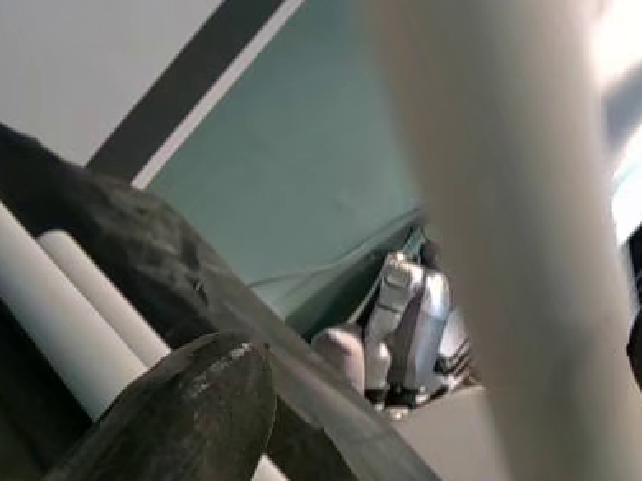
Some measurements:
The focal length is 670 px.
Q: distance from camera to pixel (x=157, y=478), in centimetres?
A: Roughly 7 centimetres.
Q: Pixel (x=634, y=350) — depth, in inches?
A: Roughly 4 inches from the viewpoint.
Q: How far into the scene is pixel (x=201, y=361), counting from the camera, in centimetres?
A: 8 centimetres, roughly.
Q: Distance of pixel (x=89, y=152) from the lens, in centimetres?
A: Somewhere near 83 centimetres.
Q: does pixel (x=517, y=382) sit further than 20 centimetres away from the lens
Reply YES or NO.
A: NO
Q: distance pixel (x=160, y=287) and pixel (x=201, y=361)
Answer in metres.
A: About 0.42 metres.
